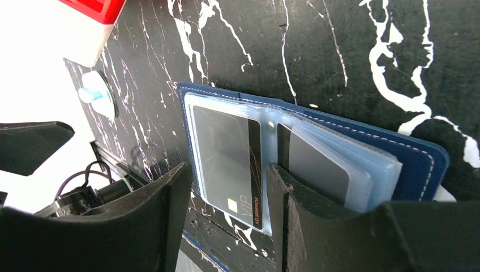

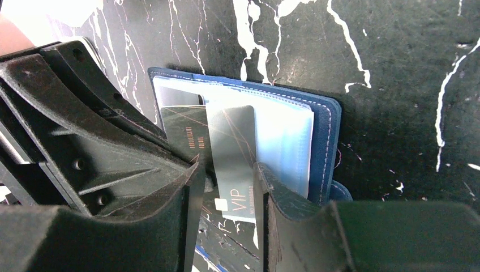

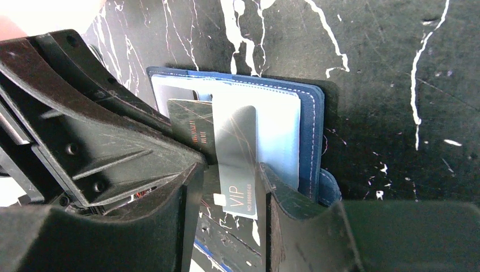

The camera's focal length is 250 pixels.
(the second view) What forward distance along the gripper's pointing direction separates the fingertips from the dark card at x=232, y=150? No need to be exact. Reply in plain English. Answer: 1 centimeter ahead.
